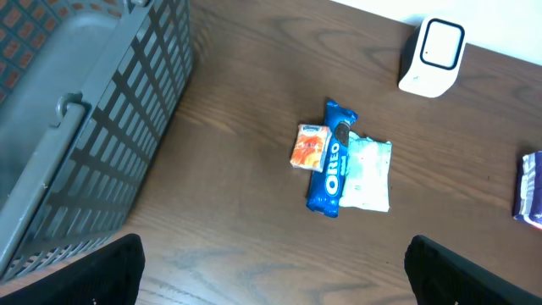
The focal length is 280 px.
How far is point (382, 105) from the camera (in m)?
0.524
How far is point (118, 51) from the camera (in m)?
0.222
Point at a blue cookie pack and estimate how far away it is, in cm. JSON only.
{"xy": [326, 180], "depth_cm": 43.8}
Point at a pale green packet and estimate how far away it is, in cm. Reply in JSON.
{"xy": [369, 152], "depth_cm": 45.3}
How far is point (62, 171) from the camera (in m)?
0.201
